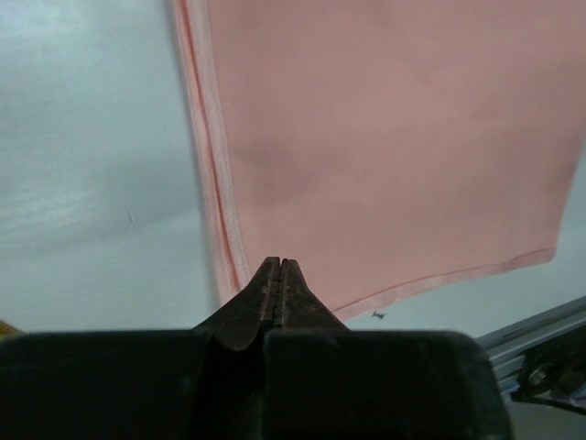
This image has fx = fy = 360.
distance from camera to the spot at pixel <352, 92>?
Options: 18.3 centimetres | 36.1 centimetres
18.3 centimetres
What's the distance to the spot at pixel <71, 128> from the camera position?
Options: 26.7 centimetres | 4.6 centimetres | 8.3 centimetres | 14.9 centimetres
14.9 centimetres
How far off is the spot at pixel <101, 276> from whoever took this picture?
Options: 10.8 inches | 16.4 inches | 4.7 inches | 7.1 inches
7.1 inches
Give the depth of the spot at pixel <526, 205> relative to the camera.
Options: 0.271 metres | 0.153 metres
0.271 metres
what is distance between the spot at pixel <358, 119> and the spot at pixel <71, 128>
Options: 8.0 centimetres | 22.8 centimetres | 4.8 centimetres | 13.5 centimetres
13.5 centimetres
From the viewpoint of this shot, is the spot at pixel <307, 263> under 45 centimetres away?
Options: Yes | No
Yes
